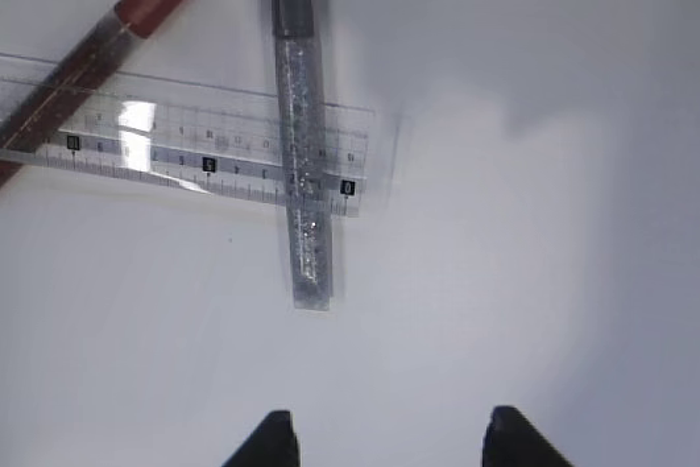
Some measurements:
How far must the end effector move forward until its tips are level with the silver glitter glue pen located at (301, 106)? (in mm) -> 129mm
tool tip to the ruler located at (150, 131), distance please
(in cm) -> 16.1cm
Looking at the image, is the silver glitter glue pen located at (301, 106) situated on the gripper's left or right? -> left
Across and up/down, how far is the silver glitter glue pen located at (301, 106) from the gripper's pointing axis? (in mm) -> left 27mm, then up 39mm
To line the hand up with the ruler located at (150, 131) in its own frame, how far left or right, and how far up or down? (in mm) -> left 81mm, then up 30mm
